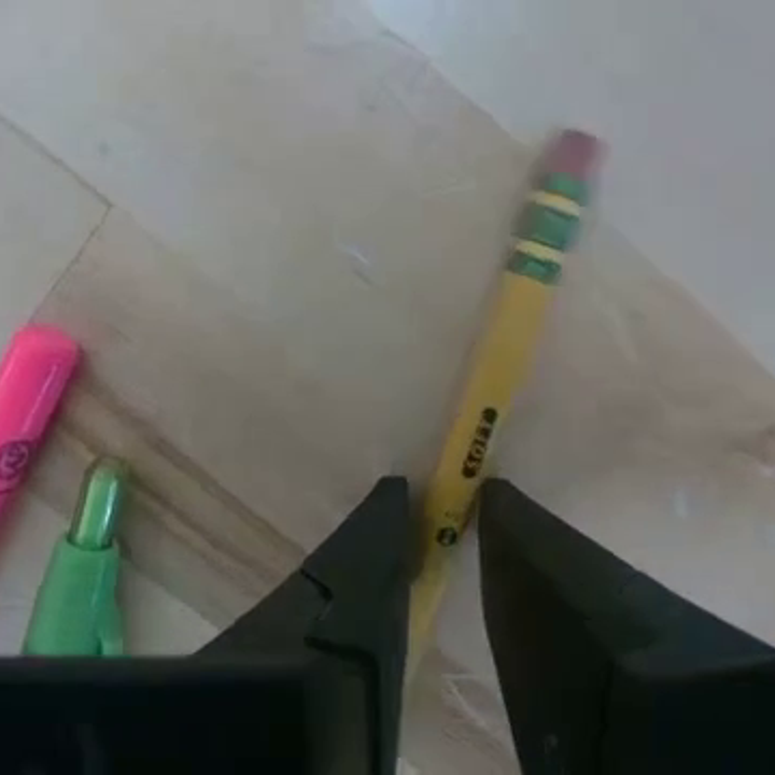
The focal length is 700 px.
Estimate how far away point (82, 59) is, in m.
0.086
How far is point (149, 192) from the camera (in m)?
0.090
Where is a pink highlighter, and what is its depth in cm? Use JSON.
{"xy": [31, 377], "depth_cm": 9.2}
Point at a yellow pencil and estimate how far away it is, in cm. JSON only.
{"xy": [547, 229], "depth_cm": 9.3}
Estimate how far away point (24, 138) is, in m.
0.088
